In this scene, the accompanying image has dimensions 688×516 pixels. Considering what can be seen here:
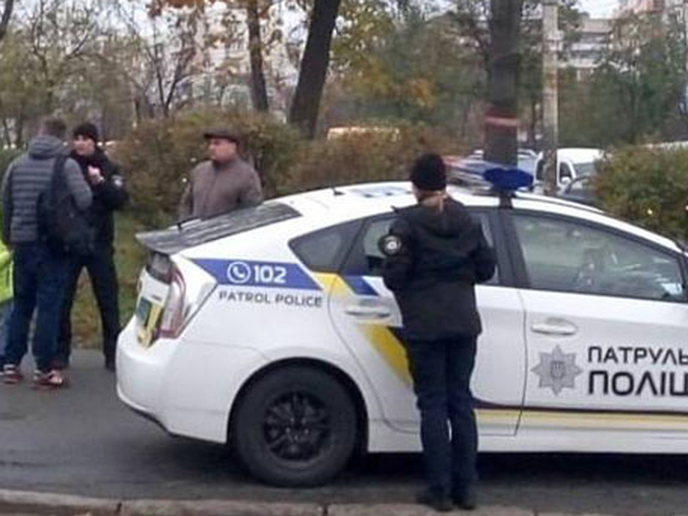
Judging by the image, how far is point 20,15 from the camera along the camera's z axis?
55.7 metres

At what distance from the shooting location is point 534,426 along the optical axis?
10.6 metres

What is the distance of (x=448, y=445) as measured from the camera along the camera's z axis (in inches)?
397

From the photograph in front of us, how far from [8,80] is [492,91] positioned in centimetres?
3778

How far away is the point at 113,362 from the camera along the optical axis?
1435 centimetres

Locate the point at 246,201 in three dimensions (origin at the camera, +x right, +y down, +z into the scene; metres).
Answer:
(-0.64, -0.37, 13.82)

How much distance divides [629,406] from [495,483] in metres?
0.81

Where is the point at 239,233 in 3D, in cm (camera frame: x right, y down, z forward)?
(-53, -13, 1072)

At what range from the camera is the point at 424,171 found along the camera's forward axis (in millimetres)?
10021

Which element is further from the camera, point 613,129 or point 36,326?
point 613,129

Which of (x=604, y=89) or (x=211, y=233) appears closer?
(x=211, y=233)

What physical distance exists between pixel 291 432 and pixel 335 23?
595 inches

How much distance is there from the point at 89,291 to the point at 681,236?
6420 millimetres

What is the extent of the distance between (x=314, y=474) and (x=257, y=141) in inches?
412

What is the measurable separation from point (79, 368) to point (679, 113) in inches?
1681

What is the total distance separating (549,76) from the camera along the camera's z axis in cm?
3152

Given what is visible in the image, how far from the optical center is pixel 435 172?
10.0 m

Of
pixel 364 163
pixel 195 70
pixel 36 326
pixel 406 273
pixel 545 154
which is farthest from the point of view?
pixel 195 70

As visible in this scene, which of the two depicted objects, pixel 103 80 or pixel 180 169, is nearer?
pixel 180 169

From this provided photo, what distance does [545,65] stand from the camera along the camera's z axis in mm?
32281

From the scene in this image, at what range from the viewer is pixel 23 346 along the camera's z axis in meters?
13.5

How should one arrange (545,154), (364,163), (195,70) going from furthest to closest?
(195,70) → (545,154) → (364,163)

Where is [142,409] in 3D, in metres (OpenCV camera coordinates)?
(-1.01, 0.76, 10.59)
